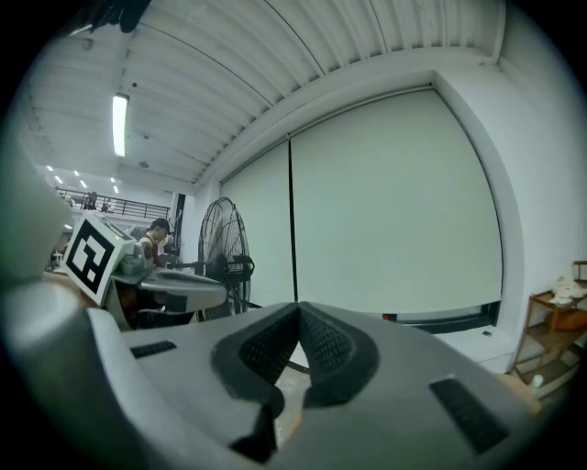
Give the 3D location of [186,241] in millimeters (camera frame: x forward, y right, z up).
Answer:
(3155, -3009, -201)

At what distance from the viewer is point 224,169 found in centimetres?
216.6

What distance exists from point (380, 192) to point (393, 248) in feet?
1.407

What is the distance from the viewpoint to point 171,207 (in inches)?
172.32

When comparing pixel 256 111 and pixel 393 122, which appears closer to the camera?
pixel 393 122

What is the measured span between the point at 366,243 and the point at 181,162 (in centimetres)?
344.6

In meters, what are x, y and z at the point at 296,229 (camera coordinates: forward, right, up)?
(1.339, -0.015, 0.052)

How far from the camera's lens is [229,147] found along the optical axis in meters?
1.914

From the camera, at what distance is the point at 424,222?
2.485 feet

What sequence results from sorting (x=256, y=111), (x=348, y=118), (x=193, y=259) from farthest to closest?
(x=193, y=259) > (x=256, y=111) > (x=348, y=118)

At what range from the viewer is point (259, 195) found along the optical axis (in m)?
1.725

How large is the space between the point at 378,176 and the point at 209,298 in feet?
3.989

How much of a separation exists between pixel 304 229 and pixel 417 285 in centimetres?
101.5

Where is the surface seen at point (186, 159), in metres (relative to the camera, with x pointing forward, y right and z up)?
(2.074, -2.169, 1.462)

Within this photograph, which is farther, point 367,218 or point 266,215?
point 266,215

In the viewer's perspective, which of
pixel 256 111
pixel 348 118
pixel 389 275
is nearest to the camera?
pixel 389 275

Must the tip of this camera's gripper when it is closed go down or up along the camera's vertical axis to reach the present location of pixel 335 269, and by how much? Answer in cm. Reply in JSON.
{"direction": "down", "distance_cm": 23.2}

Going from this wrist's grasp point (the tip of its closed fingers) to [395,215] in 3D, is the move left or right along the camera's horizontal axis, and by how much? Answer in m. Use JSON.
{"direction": "right", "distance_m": 0.706}

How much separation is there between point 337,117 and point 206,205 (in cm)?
258.5

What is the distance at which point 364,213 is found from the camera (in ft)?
3.285

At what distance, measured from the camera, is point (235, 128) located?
1.684 meters

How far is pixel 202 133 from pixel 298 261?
7.755 ft

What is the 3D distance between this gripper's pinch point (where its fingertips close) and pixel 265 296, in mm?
1588

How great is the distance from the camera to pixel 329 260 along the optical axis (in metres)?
1.126

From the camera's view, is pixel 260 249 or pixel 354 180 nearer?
pixel 354 180

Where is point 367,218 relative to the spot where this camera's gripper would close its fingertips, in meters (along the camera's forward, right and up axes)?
(0.881, 0.530, 0.171)

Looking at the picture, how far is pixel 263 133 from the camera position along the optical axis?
1.533 m
